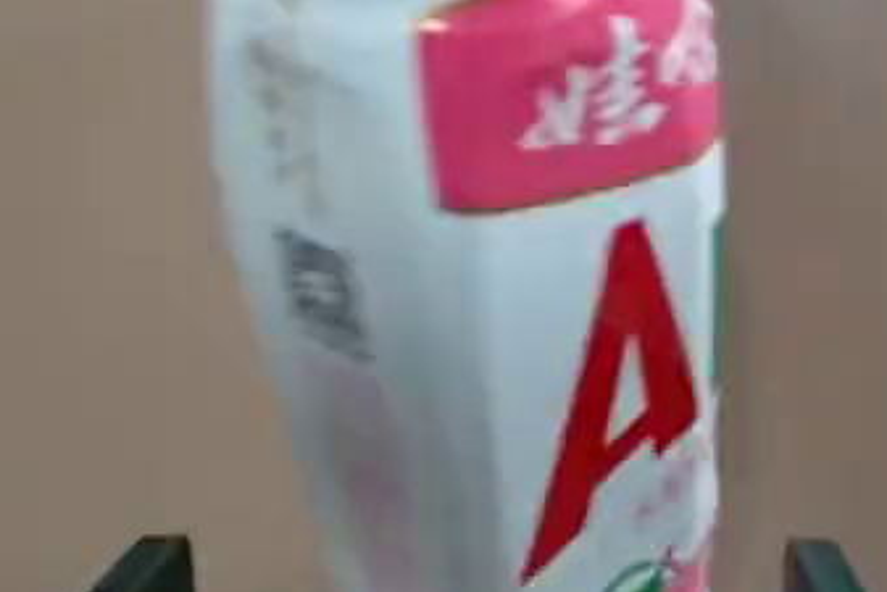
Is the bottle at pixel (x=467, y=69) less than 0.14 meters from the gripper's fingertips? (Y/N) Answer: Y
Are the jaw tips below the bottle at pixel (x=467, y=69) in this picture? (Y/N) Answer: Y
